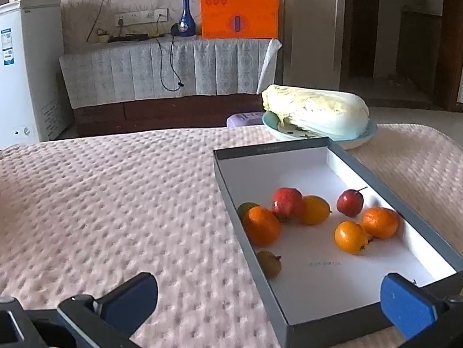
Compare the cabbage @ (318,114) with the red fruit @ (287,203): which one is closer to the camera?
The red fruit.

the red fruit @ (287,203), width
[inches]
Approx. 1.2 inches.

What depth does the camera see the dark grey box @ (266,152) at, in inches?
Approx. 19.5 inches.

